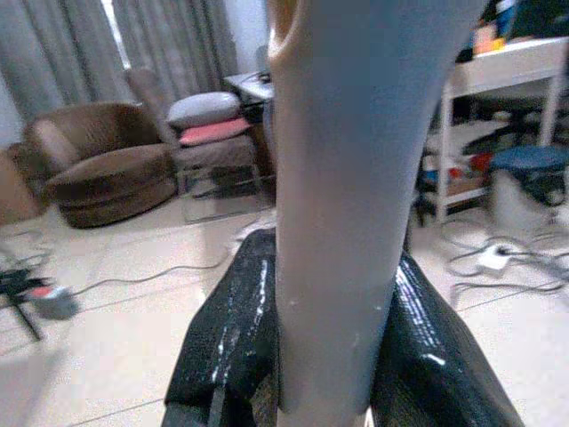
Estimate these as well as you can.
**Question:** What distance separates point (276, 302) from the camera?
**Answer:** 6.5 centimetres

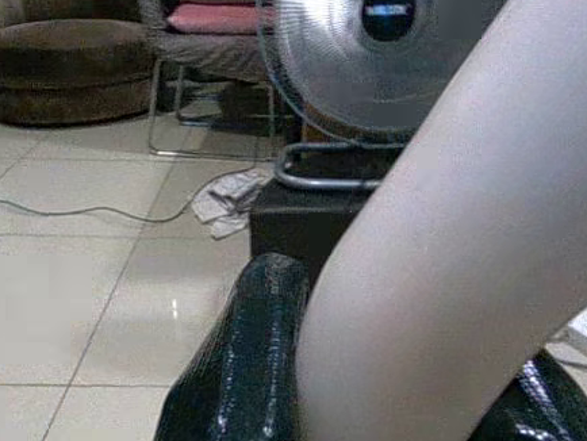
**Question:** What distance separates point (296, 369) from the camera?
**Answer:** 6.5 centimetres

